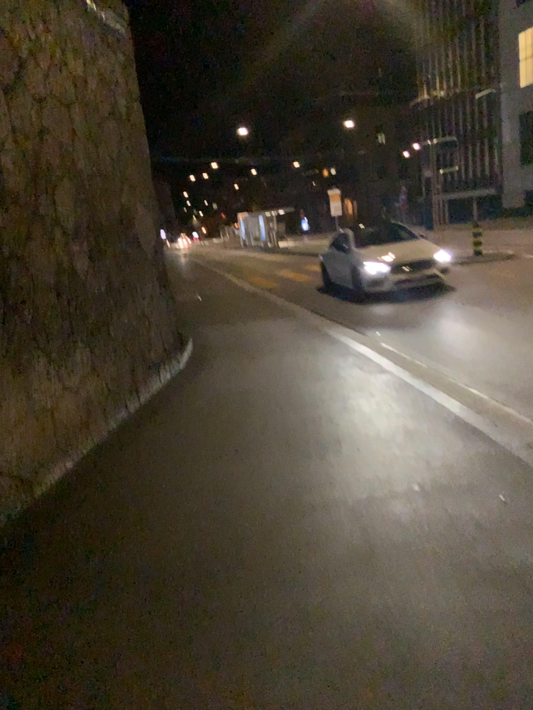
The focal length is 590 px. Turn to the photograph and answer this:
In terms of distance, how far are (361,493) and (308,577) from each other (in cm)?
85

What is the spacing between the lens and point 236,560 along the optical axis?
279 cm

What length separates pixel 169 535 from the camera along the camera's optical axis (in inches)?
121

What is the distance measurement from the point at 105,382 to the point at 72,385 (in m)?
0.66

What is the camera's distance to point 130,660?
218cm

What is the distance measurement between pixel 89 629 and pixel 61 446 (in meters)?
1.79

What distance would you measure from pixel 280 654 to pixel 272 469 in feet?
5.63

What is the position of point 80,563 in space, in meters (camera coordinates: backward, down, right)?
(-2.89, 1.06, -0.91)

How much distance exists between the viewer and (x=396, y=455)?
3.86 metres

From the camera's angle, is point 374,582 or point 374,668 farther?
point 374,582

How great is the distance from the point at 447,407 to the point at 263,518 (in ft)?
6.92

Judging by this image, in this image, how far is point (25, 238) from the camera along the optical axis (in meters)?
3.74

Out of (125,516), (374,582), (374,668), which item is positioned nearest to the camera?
(374,668)

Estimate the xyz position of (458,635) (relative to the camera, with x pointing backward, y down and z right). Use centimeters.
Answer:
(-216, 106, 71)

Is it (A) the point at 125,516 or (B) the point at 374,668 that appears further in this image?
(A) the point at 125,516

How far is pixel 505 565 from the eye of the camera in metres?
2.57

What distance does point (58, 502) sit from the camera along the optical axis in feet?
11.8

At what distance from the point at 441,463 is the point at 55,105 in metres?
3.71

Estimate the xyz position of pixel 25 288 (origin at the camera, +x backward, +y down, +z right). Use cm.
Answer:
(-370, -37, -151)

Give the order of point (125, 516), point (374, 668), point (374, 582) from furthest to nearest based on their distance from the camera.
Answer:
point (125, 516)
point (374, 582)
point (374, 668)

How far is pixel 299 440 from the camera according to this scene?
14.0 feet

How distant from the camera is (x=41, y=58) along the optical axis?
4172 millimetres
